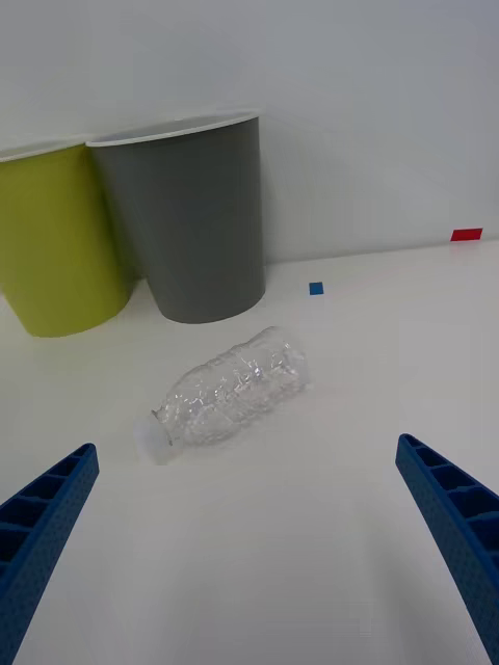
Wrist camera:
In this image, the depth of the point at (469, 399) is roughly 0.36 m.
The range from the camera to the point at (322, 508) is 0.29 m.
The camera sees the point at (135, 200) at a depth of 0.45 m.
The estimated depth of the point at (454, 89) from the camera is 0.53 m.
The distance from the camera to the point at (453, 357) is 0.41 m.
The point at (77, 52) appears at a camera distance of 0.53 m.
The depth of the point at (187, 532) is 0.29 m.
